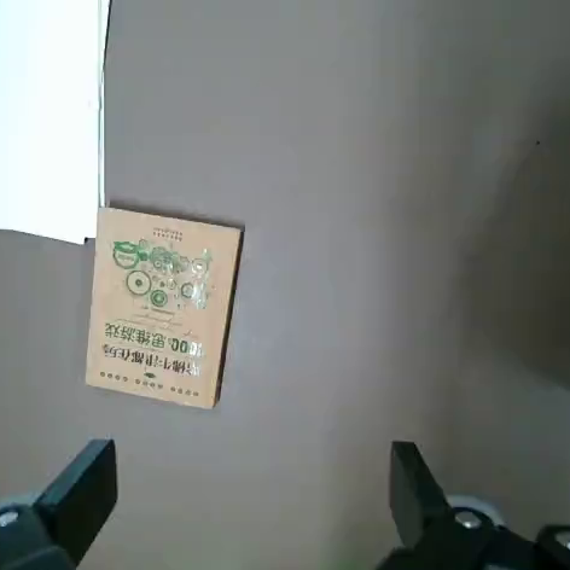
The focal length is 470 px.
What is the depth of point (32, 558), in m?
0.079
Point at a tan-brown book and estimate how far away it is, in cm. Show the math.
Pixel: (164, 271)
Opposite edges: (145, 395), (171, 218)
Apparent size = √((171 − 145)² + (395 − 218)²) = 179 px
Real size ≈ 22.9 cm
Depth = focal length × real size / apparent size = 470 × 22.9 / 179 = 60.1 cm
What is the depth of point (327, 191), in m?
0.543
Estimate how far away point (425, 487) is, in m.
0.111
